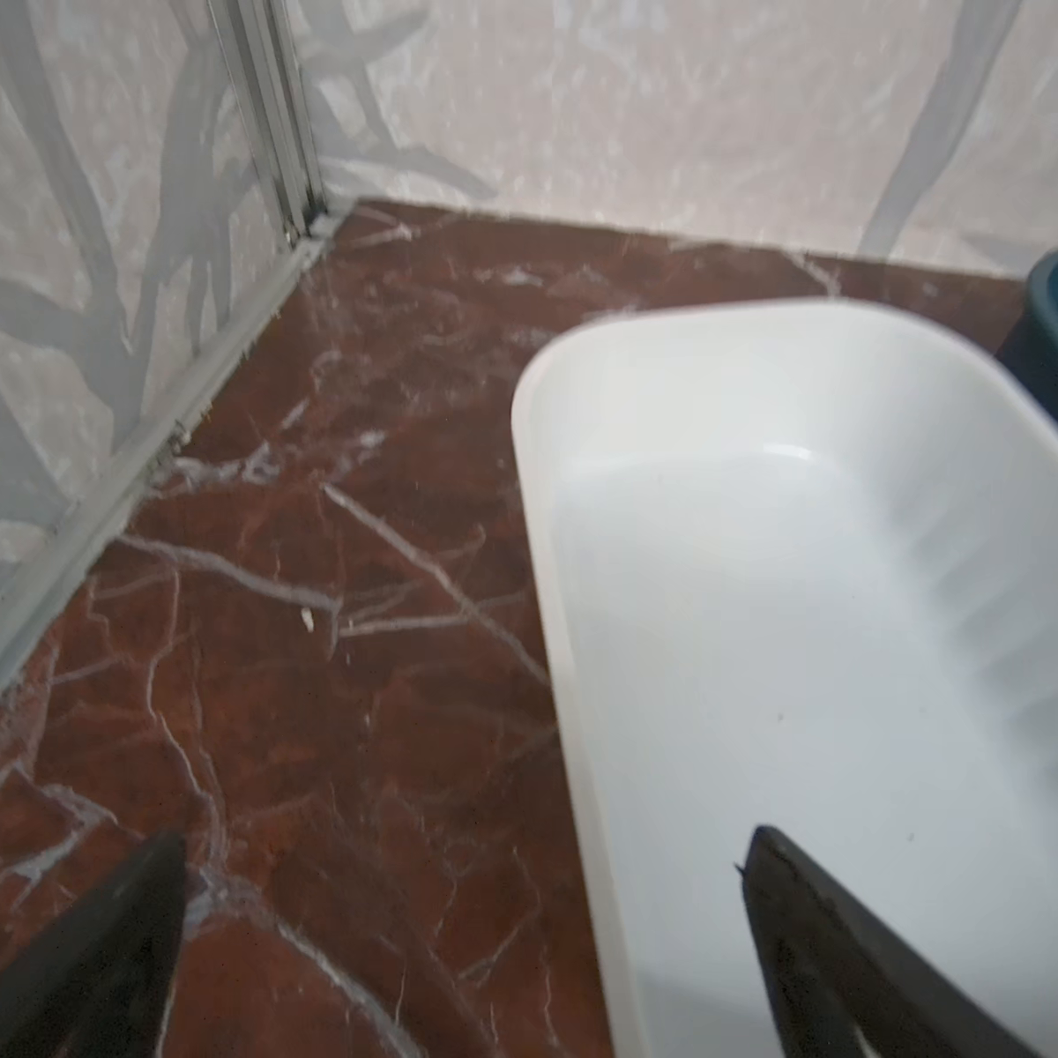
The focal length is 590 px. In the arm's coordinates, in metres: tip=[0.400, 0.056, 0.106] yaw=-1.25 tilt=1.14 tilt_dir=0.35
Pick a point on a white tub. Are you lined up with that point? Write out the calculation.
White tub: at (882, 641)
Spot straight below the gripper: (474, 943)
Error right in the picture ≈ 0.146 m
Error up in the picture ≈ 0.081 m
Picture right, in the arm's axes = (cos(yaw), sin(yaw)) = (cos(-1.25), sin(-1.25)) = (0.315, -0.949)
Picture up, in the arm's axes = (-sin(yaw), cos(yaw)) = (0.949, 0.315)
Move = error right × picture right + error up × picture up = 0.146 × (0.315, -0.949) + 0.081 × (0.949, 0.315) = (0.123, -0.113) m
New position = tip + move = (0.400, 0.056) + (0.123, -0.113) = (0.523, -0.057) m
Distance to move = √(0.123² + (-0.113)²) = 0.167 m
Lined up (within 0.02 m)? 0.167 ≥ 0.02, so no
